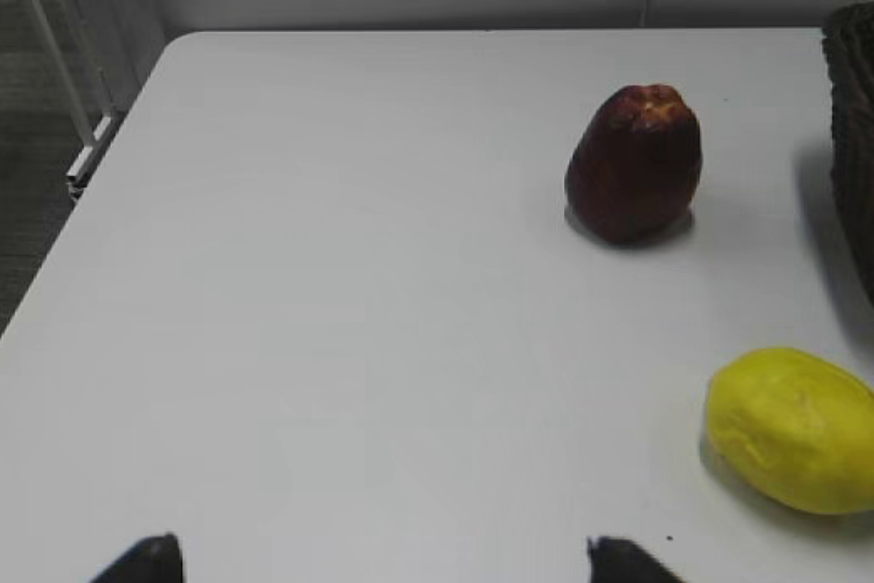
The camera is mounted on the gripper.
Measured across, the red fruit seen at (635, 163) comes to 8.0 cm.
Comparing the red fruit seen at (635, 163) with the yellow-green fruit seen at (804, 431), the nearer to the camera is the yellow-green fruit.
